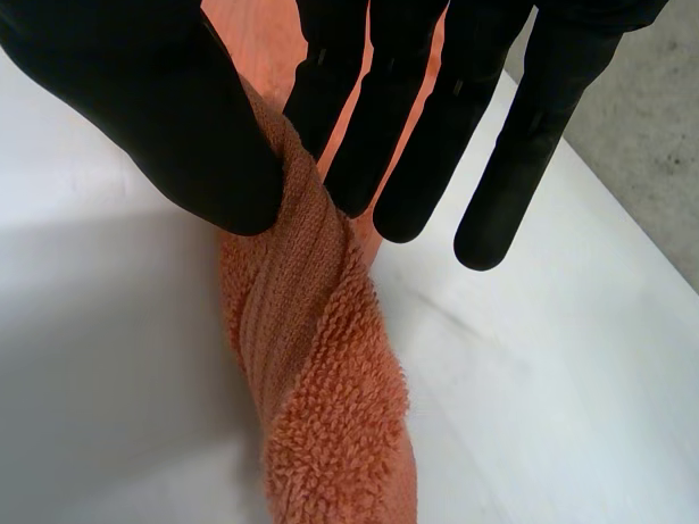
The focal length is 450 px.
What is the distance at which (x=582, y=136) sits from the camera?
61.1 cm

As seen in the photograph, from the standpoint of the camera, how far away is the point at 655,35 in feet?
1.76

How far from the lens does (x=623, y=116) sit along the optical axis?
1.895 feet

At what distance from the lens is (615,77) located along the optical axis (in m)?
0.57

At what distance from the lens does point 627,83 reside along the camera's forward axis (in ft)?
1.86

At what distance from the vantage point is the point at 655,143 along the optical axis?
56.2cm

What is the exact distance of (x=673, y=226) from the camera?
1.859 feet

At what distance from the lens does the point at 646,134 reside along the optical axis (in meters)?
0.57
